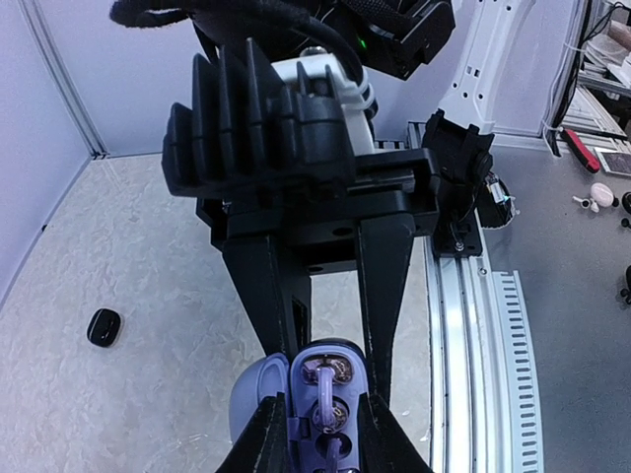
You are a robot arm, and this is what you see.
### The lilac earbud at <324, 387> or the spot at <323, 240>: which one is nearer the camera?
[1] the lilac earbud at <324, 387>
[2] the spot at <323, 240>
[1] the lilac earbud at <324, 387>

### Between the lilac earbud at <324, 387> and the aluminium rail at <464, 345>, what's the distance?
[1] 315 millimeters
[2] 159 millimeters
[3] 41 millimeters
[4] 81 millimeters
[1] 315 millimeters

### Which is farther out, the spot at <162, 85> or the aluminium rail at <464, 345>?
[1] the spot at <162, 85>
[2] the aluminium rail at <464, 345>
[1] the spot at <162, 85>

